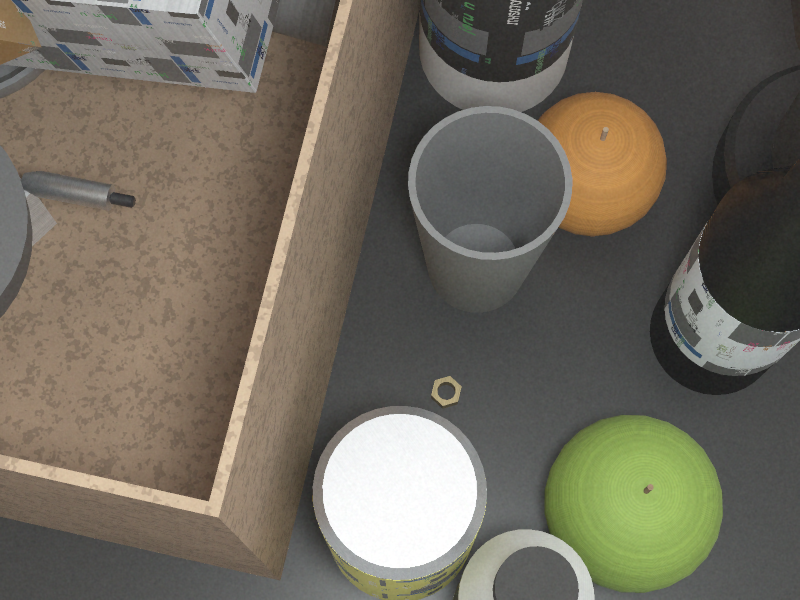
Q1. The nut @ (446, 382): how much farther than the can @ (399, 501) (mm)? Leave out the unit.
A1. 132

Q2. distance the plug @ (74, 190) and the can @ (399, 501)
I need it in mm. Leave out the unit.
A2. 216

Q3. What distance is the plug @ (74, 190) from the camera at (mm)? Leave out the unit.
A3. 623

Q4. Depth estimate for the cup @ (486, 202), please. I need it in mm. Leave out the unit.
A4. 654

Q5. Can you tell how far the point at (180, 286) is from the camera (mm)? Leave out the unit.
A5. 670

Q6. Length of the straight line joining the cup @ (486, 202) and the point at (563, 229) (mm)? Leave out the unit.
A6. 39

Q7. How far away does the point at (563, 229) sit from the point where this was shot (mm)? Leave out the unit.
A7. 660

